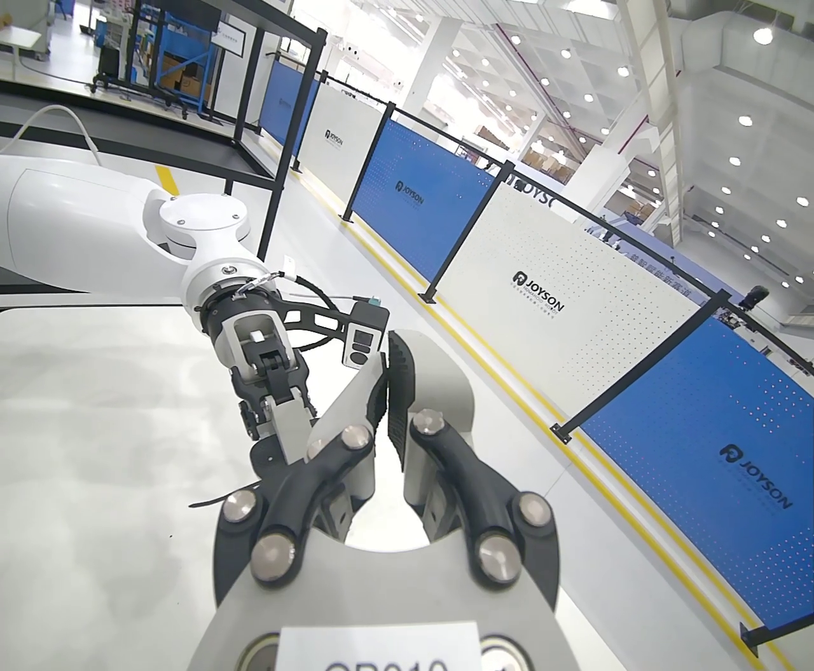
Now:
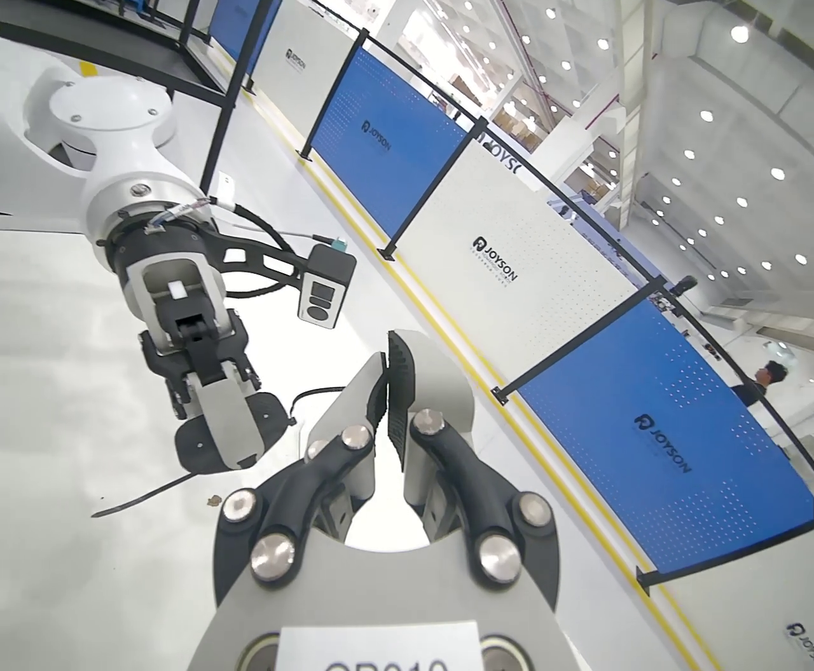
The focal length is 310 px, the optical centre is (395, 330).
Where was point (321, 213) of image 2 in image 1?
[364, 267]
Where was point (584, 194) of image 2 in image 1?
[628, 216]
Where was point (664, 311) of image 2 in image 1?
[737, 327]
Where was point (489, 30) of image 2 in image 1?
[508, 80]
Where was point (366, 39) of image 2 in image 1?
[394, 111]
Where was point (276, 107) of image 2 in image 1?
[320, 180]
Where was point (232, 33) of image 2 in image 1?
[278, 122]
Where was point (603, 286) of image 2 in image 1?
[661, 307]
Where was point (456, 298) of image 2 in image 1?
[501, 335]
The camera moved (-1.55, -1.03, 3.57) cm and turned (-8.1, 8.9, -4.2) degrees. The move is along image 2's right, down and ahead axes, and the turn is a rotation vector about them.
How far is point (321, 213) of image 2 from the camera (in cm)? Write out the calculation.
Same point in image 1: (364, 267)
Lens distortion: small
With the camera's turn undone = (364, 267) rotated by (8.1, -8.9, 4.2) degrees = (319, 213)
Shift in x = 319 - 321 = -2 px, too small to triangulate
Depth: about 203.1 cm
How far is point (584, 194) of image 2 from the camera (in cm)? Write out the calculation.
Same point in image 1: (628, 216)
Lens distortion: too large to triangulate
Depth: about 661.3 cm
